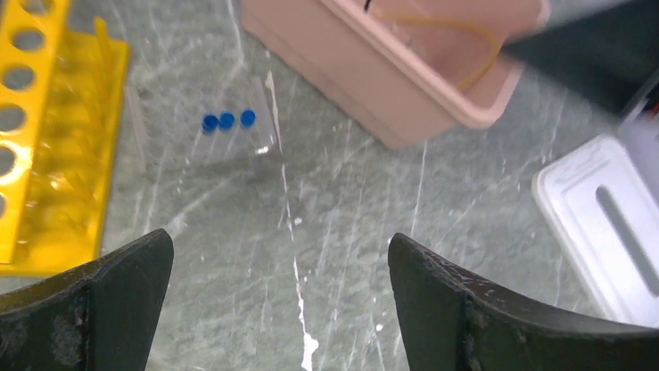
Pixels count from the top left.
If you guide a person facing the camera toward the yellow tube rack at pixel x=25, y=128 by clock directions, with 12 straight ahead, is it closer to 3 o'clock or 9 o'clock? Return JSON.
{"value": "3 o'clock"}
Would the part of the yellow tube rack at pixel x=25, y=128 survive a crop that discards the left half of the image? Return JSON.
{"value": "no"}
